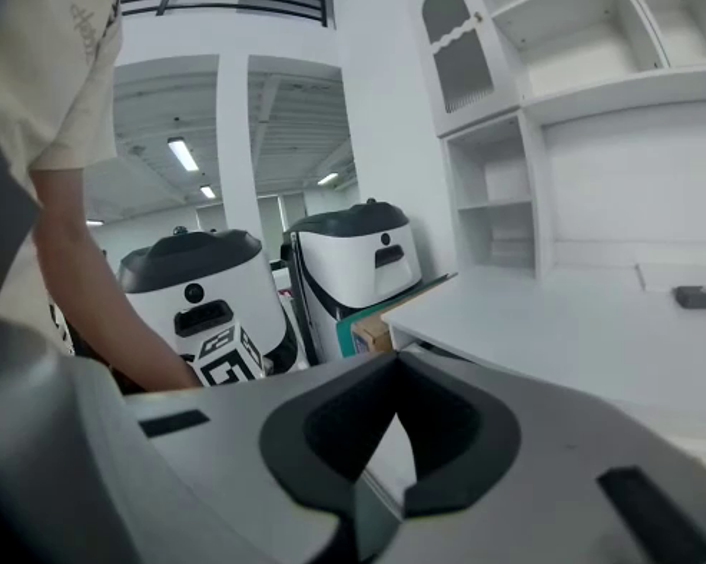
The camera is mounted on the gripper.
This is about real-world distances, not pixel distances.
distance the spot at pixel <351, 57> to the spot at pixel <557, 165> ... 67.7 inches
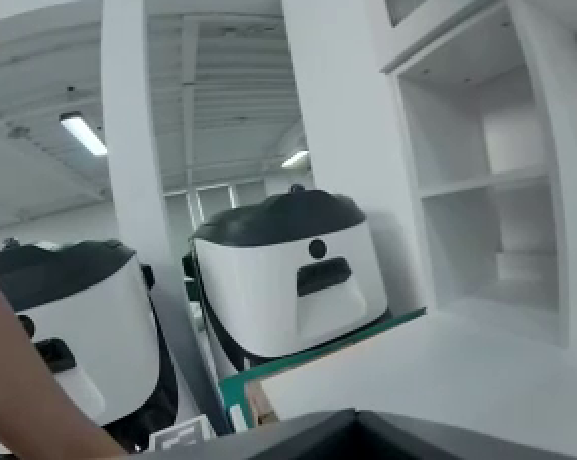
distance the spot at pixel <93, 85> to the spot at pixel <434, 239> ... 126.3 inches
